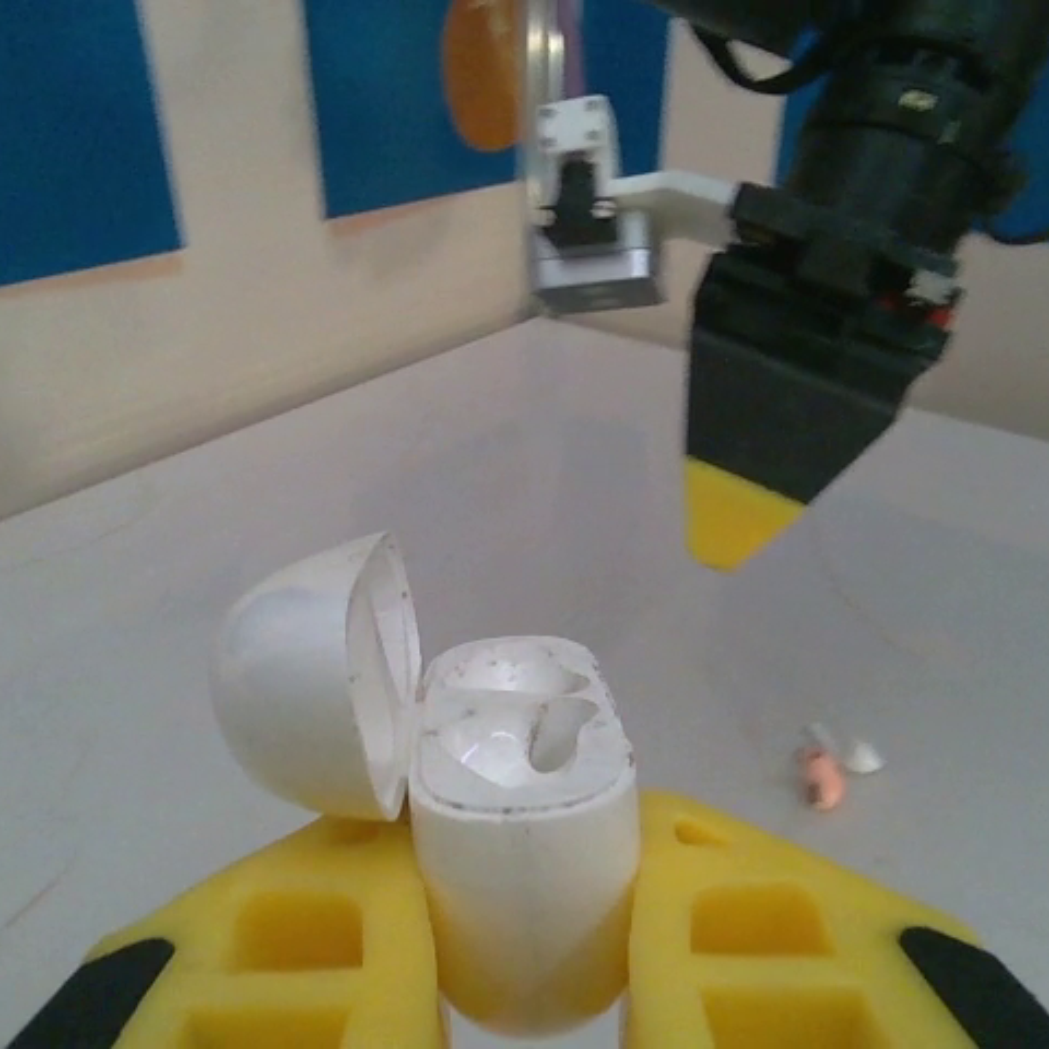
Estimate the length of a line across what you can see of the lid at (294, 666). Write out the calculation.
Actual size: about 1.9 cm
Edge pixels: (214, 656), (418, 682)
Size in pixels = sqrt((418 - 214)^2 + (682 - 656)^2) = 206 px
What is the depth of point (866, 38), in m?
0.238
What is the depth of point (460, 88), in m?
0.757
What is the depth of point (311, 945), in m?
0.070
